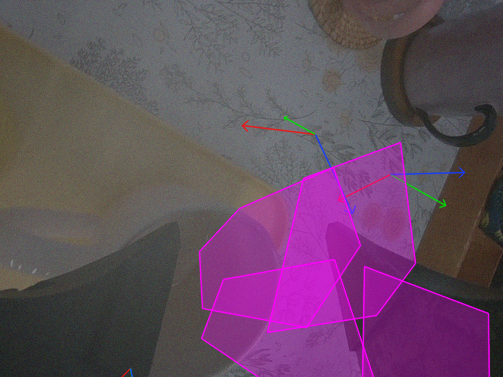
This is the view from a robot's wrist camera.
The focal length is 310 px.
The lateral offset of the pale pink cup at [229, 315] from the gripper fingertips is 0.014 m left.
